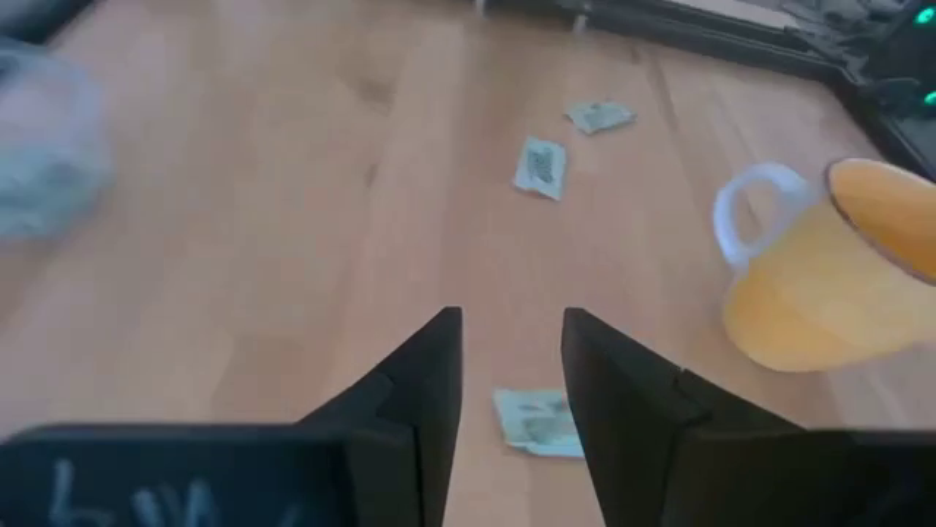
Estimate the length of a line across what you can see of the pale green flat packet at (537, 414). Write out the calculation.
Physical span: about 3.0 cm
Edges: (537, 390), (537, 454)
Span in pixels = 454 - 390 = 64 px
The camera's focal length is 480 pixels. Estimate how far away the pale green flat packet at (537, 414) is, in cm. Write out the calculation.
Distance = focal length * physical span / span in pixels = 480 * 3.0 / 64 = 22.5 cm
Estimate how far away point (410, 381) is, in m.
0.072
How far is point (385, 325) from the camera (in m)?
0.238
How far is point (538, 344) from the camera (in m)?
0.251
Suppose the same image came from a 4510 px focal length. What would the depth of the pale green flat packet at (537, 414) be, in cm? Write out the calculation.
Distance = focal length * physical span / span in pixels = 4510 * 3.0 / 64 = 211.4 cm
